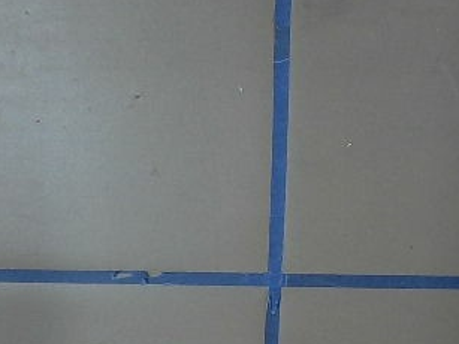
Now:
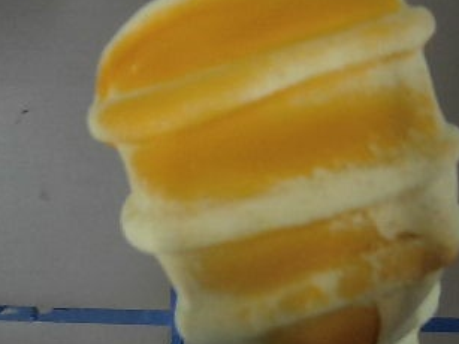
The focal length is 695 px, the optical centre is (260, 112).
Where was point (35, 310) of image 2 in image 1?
[146, 274]
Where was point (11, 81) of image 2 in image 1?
[124, 69]
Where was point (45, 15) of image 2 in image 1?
[155, 8]
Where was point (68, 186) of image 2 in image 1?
[176, 163]
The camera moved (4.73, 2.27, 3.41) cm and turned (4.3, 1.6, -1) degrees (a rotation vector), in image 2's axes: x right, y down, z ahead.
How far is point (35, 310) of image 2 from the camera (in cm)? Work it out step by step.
Same point in image 1: (146, 274)
Lens distortion: small
Corrected for the turn = (146, 274) rotated by (-4.3, -1.6, 1) degrees = (120, 329)
Disparity in x = 120 - 35 = 85 px
Pixels from centre = 120 - 260 = -140 px
Depth = (focal length * move right - pixels from centre * move ahead) / disparity = (695 * 4.73 - (-140) * 3.41) / 85 = (3287.35 - (-477.4)) / 85 = 3764.75 / 85 = 44.3 cm
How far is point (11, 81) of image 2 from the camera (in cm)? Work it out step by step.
Same point in image 1: (124, 69)
Lens distortion: small
Corrected for the turn = (124, 69) rotated by (-4.3, -1.6, 1) degrees = (104, 119)
Disparity in x = 104 - 11 = 93 px
Pixels from centre = 104 - 260 = -156 px
Depth = (focal length * move right - pixels from centre * move ahead) / disparity = (695 * 4.73 - (-156) * 3.41) / 93 = (3287.35 - (-531.96)) / 93 = 3819.31 / 93 = 41.1 cm
